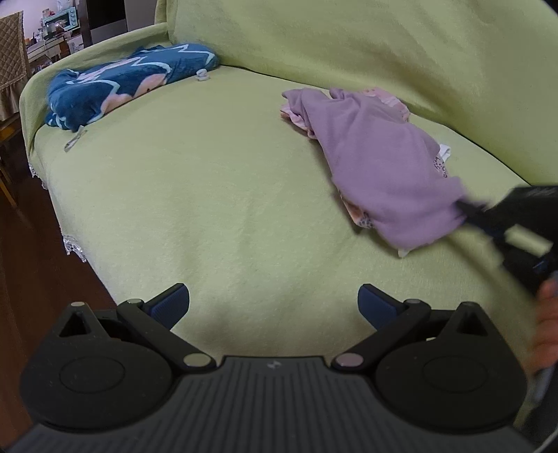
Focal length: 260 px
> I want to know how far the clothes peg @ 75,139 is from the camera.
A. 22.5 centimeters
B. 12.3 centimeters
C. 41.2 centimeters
C
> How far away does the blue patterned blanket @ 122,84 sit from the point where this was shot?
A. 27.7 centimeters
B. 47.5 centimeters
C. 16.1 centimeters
B
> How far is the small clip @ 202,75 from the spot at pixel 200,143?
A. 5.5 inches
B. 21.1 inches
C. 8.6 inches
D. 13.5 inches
D
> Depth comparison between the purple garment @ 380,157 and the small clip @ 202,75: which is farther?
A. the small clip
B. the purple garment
A
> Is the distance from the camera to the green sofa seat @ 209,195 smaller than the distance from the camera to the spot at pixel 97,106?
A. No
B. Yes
B
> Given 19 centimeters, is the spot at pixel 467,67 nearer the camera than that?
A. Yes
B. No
B
